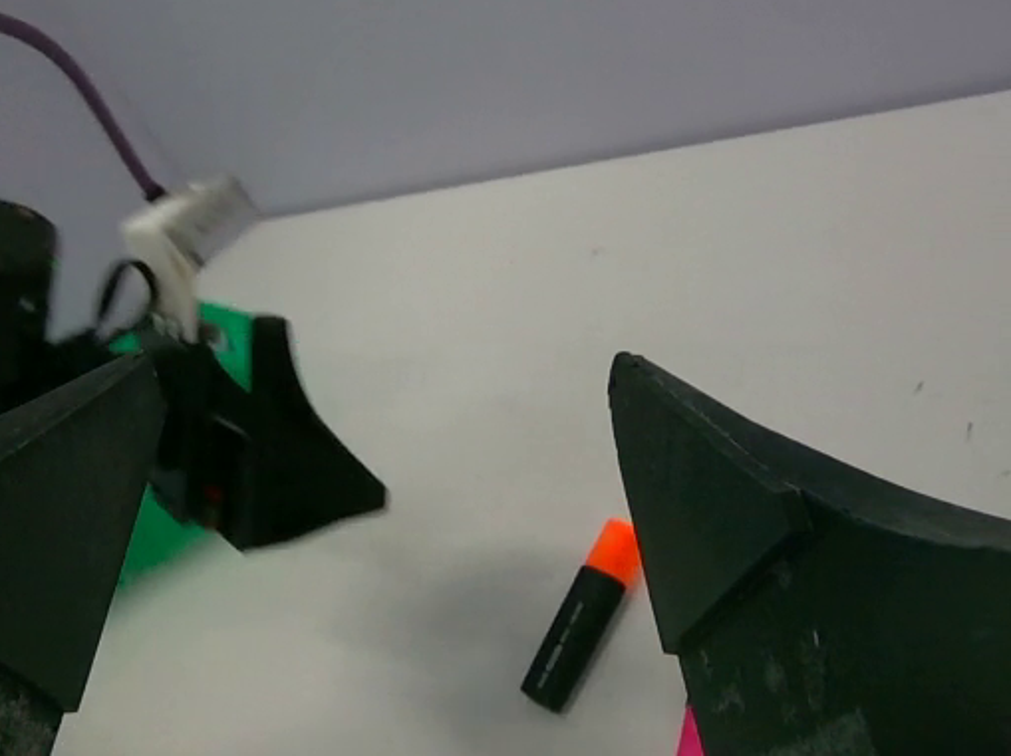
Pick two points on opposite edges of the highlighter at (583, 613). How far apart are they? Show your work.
Physical span ≈ 2.5 cm
Endpoints: (563, 603), (609, 627)
Span in pixels = √((609 − 563)² + (627 − 603)²) = 52 px
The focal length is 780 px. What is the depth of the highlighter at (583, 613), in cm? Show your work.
Distance from the camera = focal length × physical span ÷ span in pixels = 780 × 2.5 ÷ 52 = 37.5 cm
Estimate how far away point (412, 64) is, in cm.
79.8
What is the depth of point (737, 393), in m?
0.483
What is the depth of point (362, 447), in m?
0.609
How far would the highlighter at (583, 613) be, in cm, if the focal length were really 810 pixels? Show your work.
Distance from the camera = focal length × physical span ÷ span in pixels = 810 × 2.5 ÷ 52 = 38.9 cm
